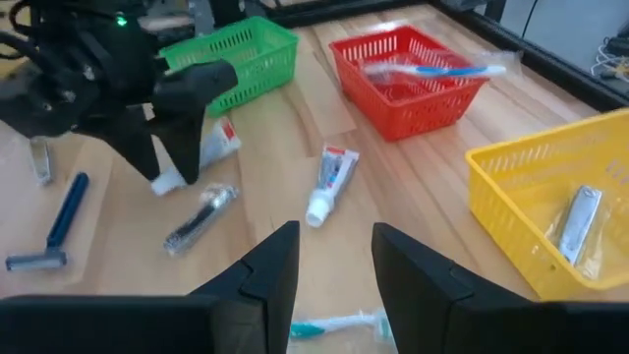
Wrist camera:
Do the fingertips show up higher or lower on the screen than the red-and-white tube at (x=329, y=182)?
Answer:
In the picture, the fingertips appear lower than the red-and-white tube at (x=329, y=182).
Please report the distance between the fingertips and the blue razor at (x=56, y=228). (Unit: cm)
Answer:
Close to 30 cm.
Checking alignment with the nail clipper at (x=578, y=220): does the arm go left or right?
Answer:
Should be right.
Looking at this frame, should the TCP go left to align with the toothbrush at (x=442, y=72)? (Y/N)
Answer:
N.
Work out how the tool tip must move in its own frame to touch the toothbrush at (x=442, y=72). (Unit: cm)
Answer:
Go 12 cm right, 4 cm up and 25 cm forward.
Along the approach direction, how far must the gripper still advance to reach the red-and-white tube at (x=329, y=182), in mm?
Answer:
165 mm.
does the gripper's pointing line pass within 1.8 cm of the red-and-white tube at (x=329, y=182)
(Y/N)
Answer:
N.
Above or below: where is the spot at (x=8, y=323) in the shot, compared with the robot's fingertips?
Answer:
In the shot, the spot at (x=8, y=323) is below the robot's fingertips.
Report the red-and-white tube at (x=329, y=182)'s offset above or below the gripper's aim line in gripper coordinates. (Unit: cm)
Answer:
The gripper should go 5 cm down.
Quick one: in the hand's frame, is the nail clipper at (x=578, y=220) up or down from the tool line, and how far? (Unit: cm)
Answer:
It's 6 cm down in the gripper's frame.
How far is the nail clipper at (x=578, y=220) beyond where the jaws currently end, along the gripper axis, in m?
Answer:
0.12 m.
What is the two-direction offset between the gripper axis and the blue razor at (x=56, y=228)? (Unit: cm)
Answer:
Aligning the claw with the blue razor at (x=56, y=228) in the gripper's own frame takes 24 cm left and 9 cm down.
